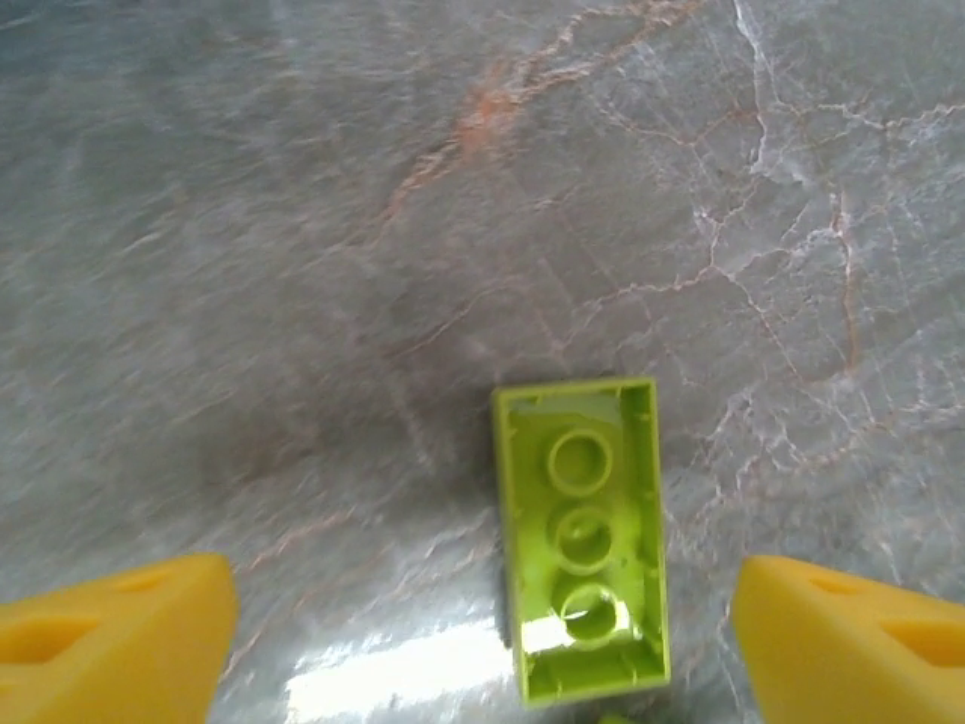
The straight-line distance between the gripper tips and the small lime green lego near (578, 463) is 3.7 centimeters.
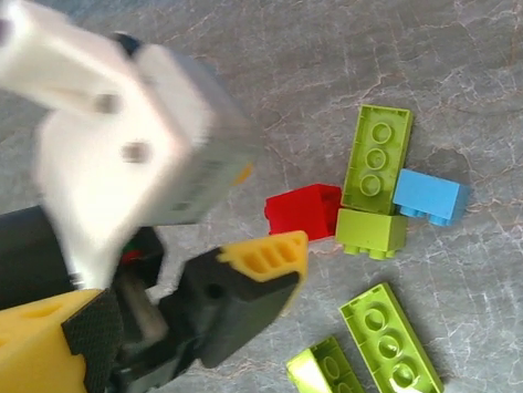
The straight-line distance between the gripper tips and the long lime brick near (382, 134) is 18.1 centimeters.
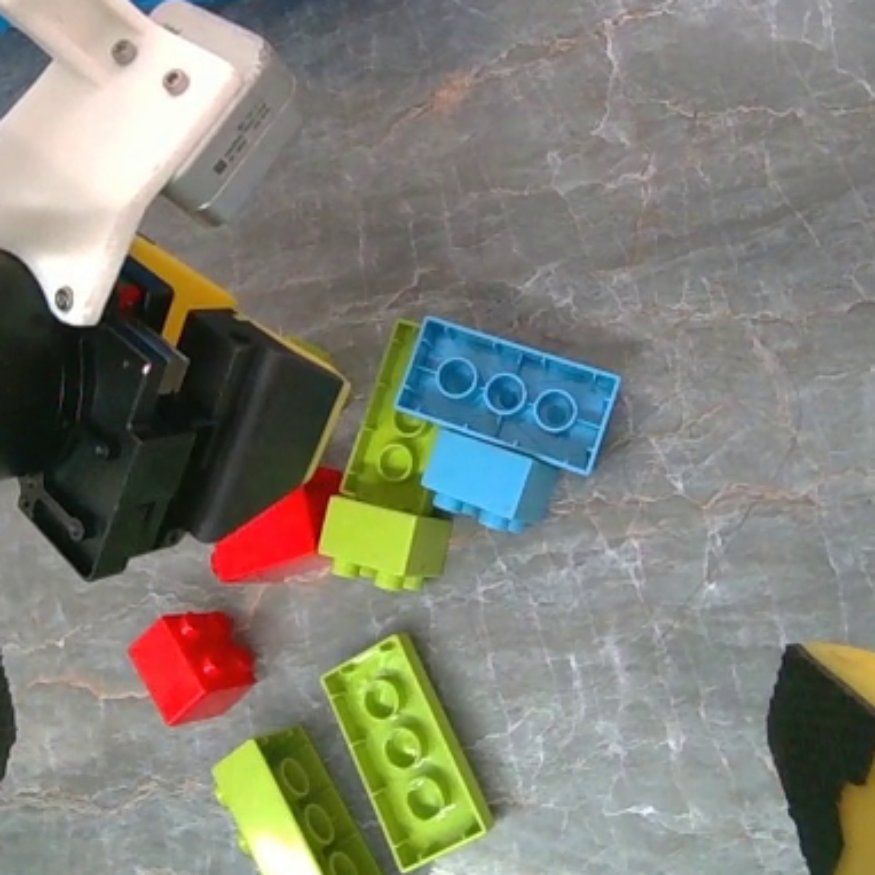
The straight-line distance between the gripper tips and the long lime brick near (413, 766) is 20.9 centimeters.
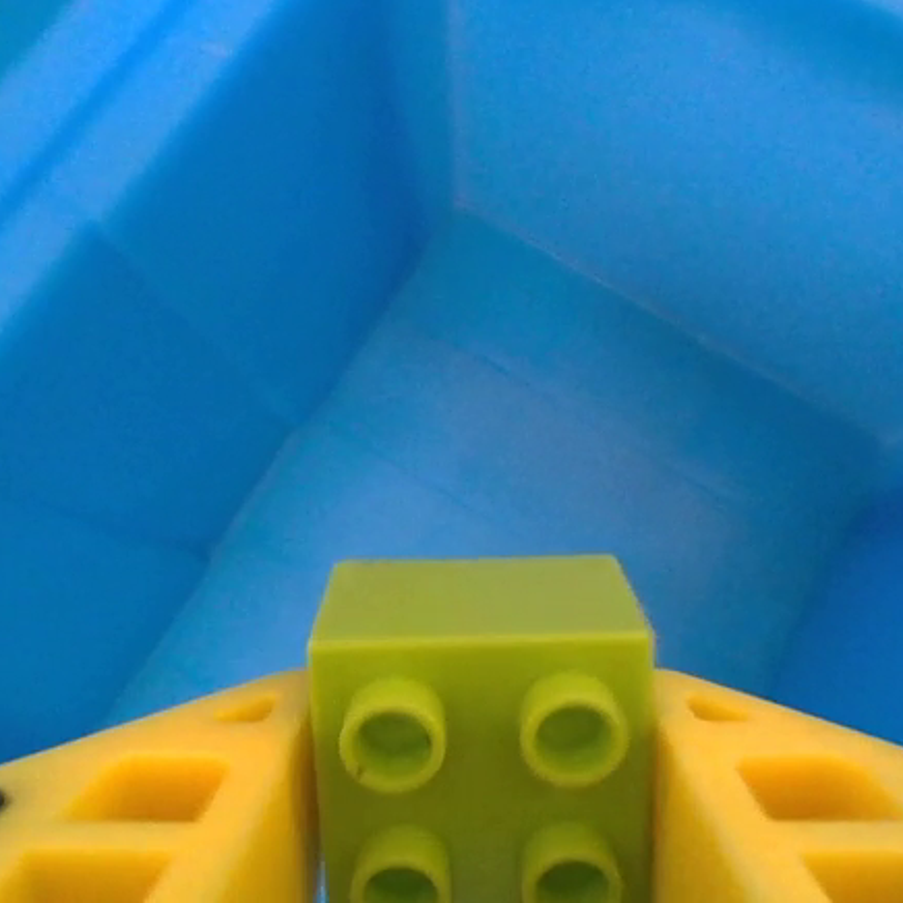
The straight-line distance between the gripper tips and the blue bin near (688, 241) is 11.5 centimeters.
